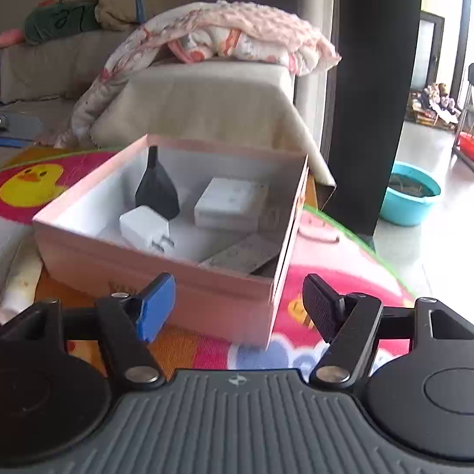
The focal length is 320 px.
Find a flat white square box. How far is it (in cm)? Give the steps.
Pixel: (231, 203)
Edges: (197, 201), (262, 207)
Size in pixels = sqrt((262 - 197)^2 + (207 - 201)^2) = 65 px
Actual size: about 6.7 cm
Depth = focal length * actual size / size in pixels = 320 * 6.7 / 65 = 33.0 cm
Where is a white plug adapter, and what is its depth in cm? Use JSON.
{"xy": [144, 229], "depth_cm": 29.8}
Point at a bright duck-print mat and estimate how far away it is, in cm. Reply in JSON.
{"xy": [29, 179], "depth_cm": 41.2}
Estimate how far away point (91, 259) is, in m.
0.22
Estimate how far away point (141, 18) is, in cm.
97.0
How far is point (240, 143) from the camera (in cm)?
48.6
